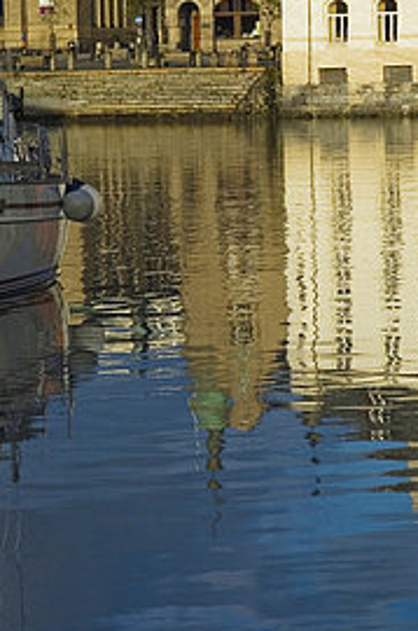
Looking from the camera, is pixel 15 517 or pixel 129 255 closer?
pixel 15 517

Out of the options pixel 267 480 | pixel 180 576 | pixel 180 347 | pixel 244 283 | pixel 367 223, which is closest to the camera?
pixel 180 576

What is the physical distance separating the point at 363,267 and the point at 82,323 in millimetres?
8693

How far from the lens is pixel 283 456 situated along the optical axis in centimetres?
2200

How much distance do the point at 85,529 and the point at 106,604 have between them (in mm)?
2521

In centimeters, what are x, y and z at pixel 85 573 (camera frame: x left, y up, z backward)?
(95, -197, -1727)

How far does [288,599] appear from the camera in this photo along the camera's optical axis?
53.4ft

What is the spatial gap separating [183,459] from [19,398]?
16.0ft

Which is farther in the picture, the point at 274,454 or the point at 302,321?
the point at 302,321

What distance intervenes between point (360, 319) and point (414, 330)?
1748 millimetres

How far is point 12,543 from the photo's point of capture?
18384mm

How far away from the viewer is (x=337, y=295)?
3655 cm

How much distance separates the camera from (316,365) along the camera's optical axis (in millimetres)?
28623

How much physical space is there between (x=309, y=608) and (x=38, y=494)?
495 centimetres

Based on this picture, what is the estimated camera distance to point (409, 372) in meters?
27.6

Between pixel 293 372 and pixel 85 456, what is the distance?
6234 mm

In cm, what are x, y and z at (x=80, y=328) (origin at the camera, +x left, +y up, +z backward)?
(191, -19, -3328)

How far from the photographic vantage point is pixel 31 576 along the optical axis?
17250 mm

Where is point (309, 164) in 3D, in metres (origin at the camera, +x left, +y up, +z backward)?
(-3.50, 5.25, -77.84)

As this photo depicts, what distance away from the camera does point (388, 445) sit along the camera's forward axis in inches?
884

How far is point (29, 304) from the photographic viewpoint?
36.3 m

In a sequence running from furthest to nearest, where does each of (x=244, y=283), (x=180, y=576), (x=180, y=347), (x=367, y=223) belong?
(x=367, y=223) → (x=244, y=283) → (x=180, y=347) → (x=180, y=576)

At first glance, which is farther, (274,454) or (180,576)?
(274,454)
